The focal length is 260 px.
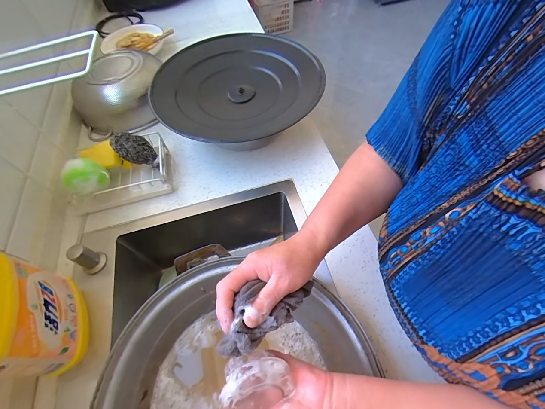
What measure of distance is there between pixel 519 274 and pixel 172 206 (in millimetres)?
521

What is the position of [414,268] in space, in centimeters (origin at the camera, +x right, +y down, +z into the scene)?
(14.5, 6.6, 26.3)

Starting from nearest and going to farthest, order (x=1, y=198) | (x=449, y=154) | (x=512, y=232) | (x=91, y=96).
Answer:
(x=512, y=232)
(x=449, y=154)
(x=1, y=198)
(x=91, y=96)

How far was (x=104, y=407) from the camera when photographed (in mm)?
357

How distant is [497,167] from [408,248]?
11.1 cm

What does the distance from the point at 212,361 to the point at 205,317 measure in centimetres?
7.1

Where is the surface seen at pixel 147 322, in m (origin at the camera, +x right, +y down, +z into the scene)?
(-0.198, 0.187, 0.406)

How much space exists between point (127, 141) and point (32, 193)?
0.589 ft

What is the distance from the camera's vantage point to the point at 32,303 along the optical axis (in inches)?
12.68

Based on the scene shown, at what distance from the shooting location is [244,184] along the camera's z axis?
54.8 cm

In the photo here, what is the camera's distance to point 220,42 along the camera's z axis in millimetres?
636

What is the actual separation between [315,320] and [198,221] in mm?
352

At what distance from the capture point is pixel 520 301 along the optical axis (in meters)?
0.174

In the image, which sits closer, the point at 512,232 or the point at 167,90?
the point at 512,232

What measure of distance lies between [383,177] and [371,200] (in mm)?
33

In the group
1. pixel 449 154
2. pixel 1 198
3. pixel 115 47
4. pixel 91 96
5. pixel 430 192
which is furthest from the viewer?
pixel 115 47

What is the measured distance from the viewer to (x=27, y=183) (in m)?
0.433

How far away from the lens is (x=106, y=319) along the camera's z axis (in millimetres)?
465

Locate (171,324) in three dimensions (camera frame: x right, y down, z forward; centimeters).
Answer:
(-16.8, 19.9, 42.7)

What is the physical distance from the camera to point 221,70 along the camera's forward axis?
2.046ft

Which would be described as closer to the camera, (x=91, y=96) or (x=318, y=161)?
(x=318, y=161)

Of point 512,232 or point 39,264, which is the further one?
point 39,264

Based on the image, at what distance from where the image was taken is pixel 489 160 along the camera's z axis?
19.3 cm
